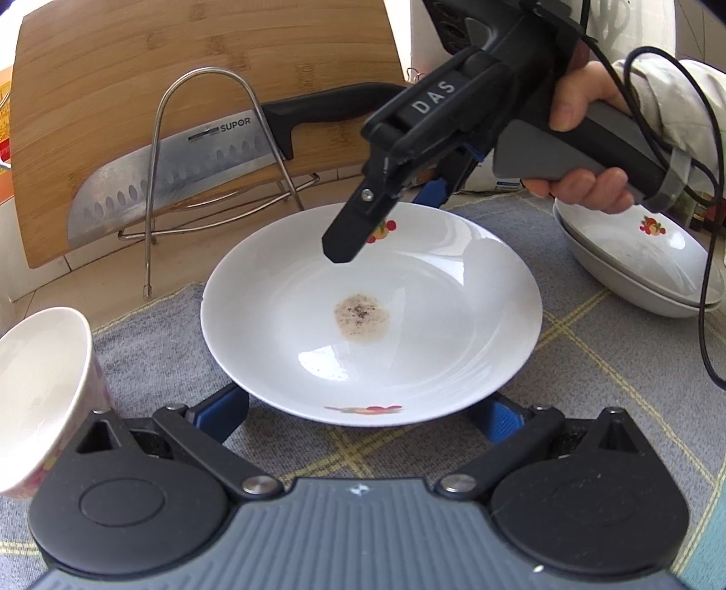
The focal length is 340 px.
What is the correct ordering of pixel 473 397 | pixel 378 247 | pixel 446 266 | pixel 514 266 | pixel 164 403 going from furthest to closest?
pixel 378 247
pixel 446 266
pixel 514 266
pixel 164 403
pixel 473 397

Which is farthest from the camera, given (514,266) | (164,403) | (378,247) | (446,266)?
(378,247)

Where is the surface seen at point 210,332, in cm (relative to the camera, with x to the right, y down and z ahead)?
(-6.9, 1.3, 14.7)

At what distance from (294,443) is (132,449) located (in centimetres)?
8.4

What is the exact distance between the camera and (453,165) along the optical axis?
8.56 inches

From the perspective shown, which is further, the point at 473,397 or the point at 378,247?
the point at 378,247

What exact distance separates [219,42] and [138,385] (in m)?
0.257

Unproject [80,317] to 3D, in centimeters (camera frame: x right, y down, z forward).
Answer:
(-13.6, 0.6, 12.3)

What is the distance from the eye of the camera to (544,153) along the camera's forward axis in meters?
0.153

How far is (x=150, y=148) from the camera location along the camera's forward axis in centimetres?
18.5

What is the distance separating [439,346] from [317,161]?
0.577ft

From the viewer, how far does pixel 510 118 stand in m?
0.145

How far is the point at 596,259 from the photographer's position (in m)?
0.193

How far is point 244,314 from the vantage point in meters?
0.178

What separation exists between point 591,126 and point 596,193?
0.125 ft

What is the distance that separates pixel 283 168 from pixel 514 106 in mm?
170

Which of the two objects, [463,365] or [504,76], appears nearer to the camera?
[504,76]

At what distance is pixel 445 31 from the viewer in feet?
0.533

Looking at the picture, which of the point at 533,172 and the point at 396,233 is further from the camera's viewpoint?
the point at 396,233

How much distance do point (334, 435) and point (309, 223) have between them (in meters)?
0.151

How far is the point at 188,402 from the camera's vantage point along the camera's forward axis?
0.153 meters

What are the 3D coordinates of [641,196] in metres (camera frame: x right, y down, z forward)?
(0.162, -0.062, 0.136)

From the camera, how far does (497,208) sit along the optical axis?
31.3cm
